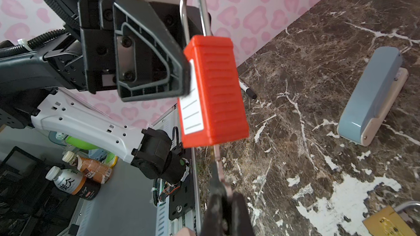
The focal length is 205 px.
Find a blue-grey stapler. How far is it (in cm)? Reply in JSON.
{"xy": [372, 96], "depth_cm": 30.5}
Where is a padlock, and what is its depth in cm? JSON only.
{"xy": [212, 90], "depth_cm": 8.7}
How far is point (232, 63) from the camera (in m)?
0.095
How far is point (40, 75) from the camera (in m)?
0.278
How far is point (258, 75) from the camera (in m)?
0.596
